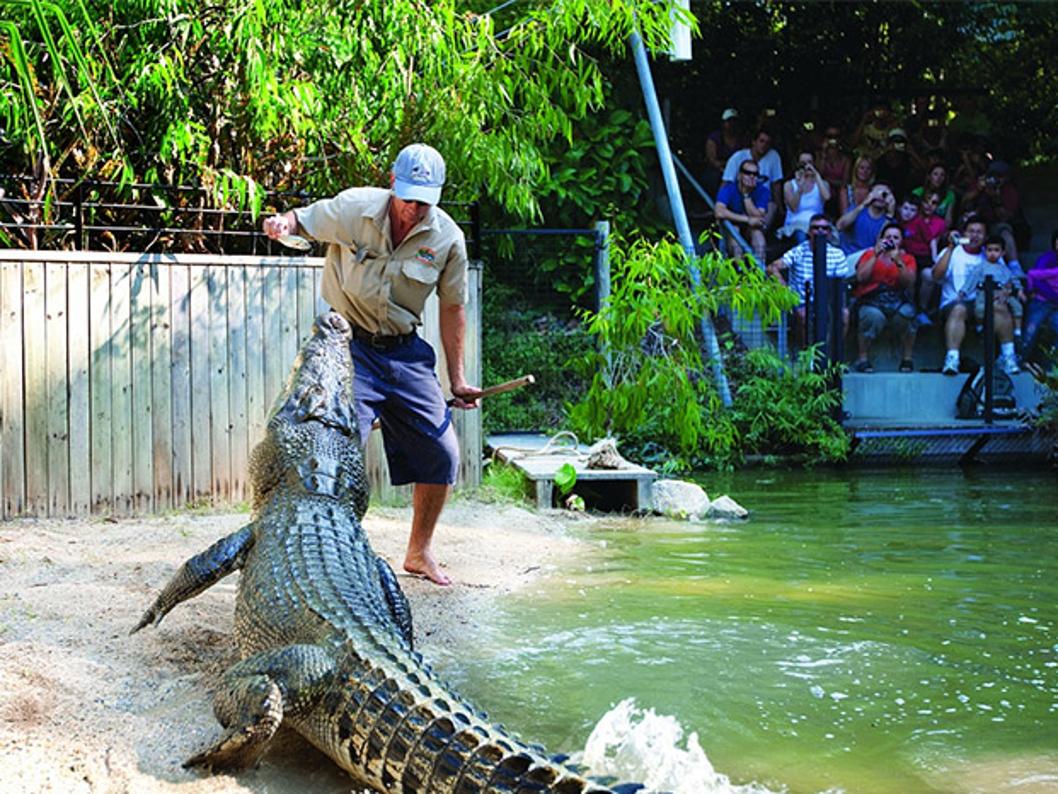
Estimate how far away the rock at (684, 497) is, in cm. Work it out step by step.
Edges: (651, 494), (710, 504)
Physical size ≈ 37.4 cm
Size in pixels = √((710 − 651)² + (504 − 494)²) = 60 px
Focal length ≈ 1320 px
Depth = focal length × physical size / size in pixels = 1320 × 37.4 / 60 = 822.8 cm
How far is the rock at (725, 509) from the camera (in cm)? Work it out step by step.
Edges: (708, 508), (749, 512)
Physical size ≈ 25.5 cm
Size in pixels = √((749 − 708)² + (512 − 508)²) = 41 px
Depth = focal length × physical size / size in pixels = 1320 × 25.5 / 41 = 821.0 cm
